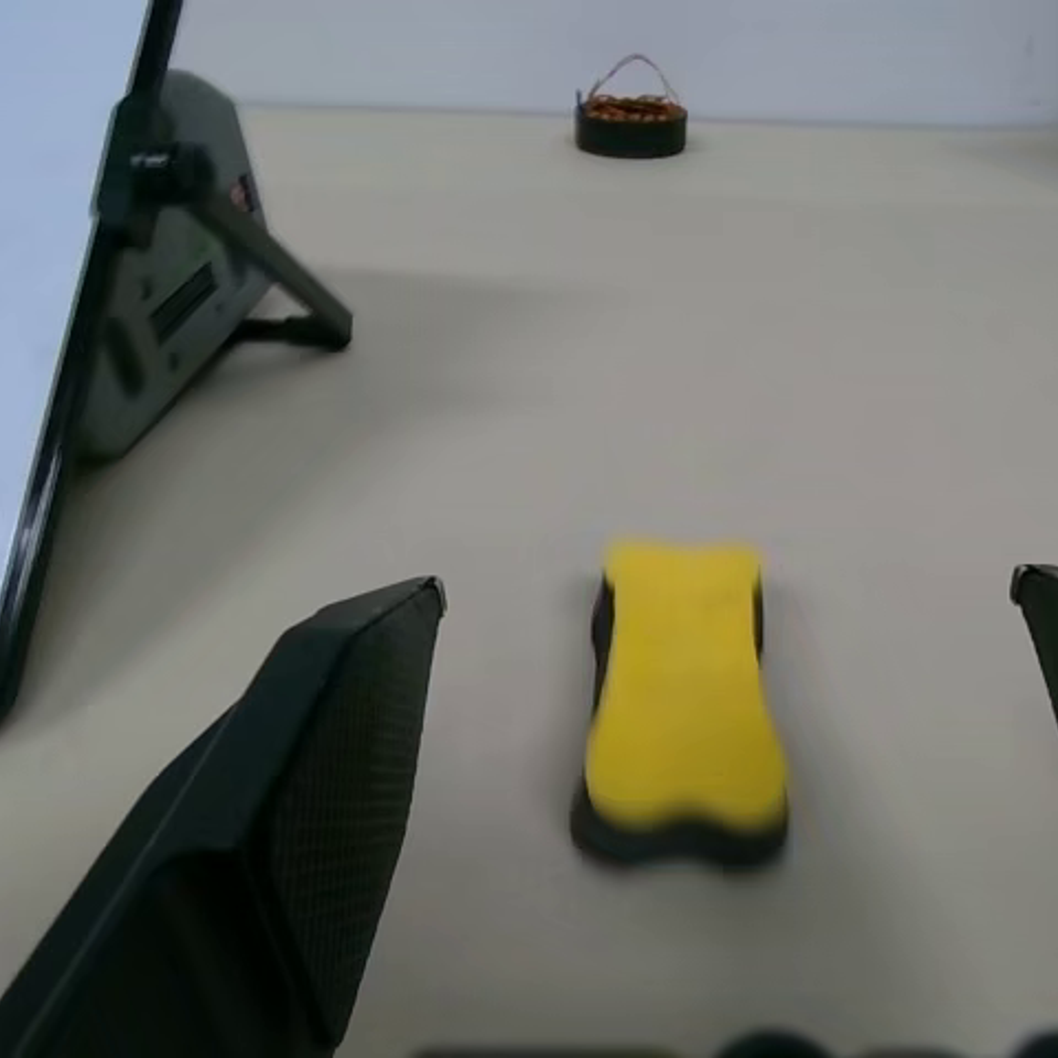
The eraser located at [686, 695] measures 33 millimeters across.
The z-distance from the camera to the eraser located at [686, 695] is 165 millimeters.
